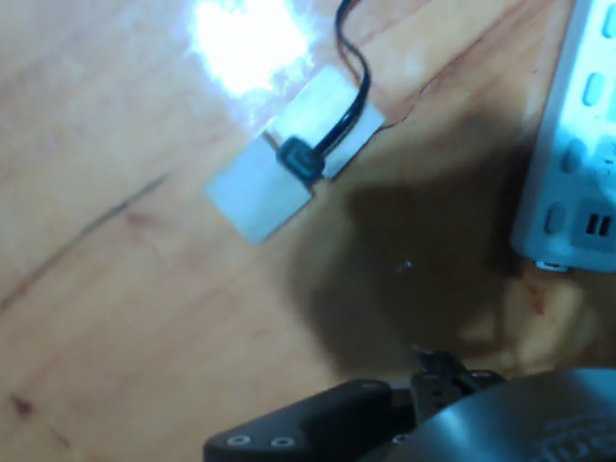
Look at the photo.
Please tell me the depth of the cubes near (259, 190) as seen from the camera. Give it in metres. 0.350
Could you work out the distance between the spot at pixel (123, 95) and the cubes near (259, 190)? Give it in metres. 0.118
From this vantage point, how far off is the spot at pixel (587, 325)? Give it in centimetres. 43.0
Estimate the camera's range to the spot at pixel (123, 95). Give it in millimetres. 388
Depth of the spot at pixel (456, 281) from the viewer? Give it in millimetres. 421
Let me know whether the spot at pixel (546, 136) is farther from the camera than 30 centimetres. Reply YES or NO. YES
